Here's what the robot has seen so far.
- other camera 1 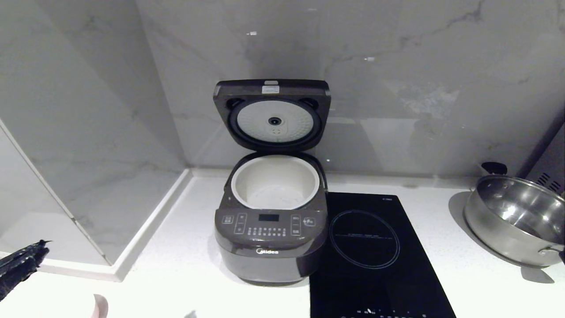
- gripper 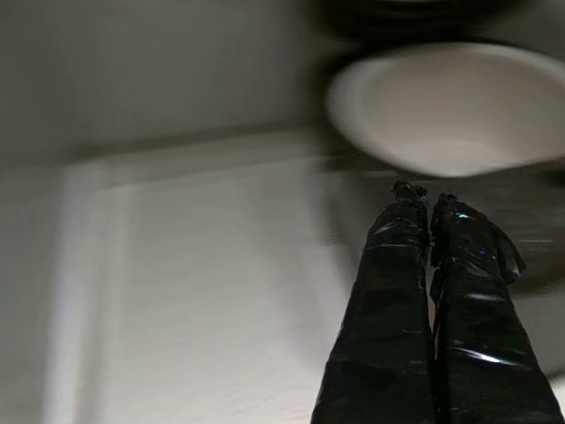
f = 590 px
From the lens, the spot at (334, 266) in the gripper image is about 62 cm away.
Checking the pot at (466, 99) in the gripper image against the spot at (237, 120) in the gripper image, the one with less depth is the pot at (466, 99) in the gripper image.
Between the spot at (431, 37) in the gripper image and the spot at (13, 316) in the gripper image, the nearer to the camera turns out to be the spot at (13, 316) in the gripper image.
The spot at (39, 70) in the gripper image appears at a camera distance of 66 cm.
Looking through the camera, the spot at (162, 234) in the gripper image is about 70 cm away.
